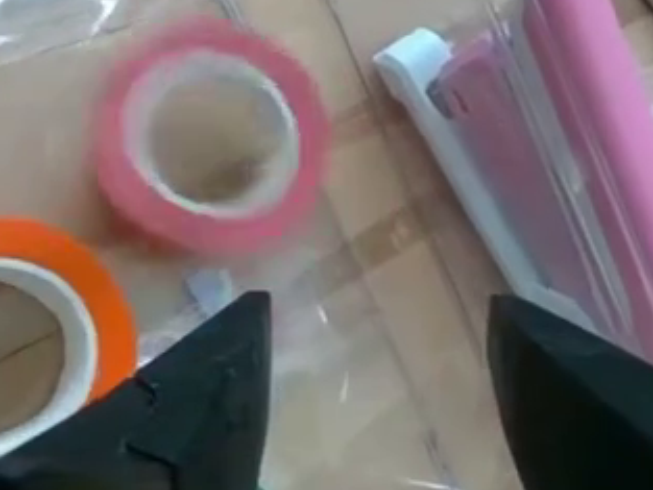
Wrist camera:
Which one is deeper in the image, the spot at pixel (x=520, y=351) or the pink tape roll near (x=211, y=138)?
pink tape roll near (x=211, y=138)

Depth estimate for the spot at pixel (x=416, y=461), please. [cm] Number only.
23.8

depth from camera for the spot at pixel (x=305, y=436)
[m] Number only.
0.216

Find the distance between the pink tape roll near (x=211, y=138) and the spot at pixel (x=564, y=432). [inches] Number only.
6.2

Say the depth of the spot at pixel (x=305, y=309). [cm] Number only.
22.3

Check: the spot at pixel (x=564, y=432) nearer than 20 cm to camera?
yes

